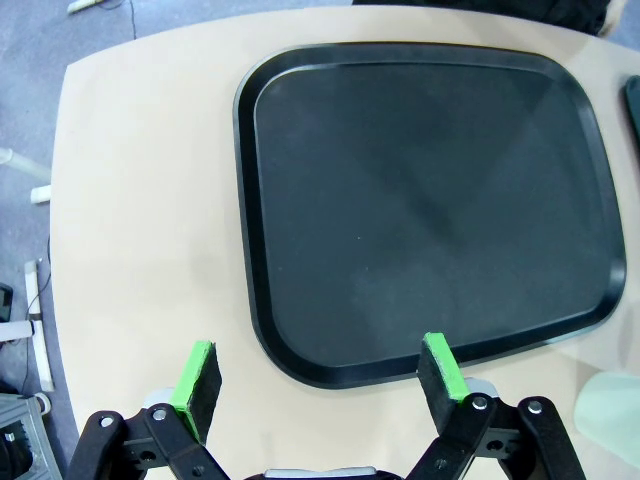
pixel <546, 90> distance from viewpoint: 0.285 metres
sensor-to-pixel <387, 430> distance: 0.254 metres
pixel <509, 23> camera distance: 0.296 metres
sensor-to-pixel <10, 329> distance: 0.891 metres
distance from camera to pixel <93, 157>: 0.265 metres
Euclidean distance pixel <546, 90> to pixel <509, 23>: 0.087 metres
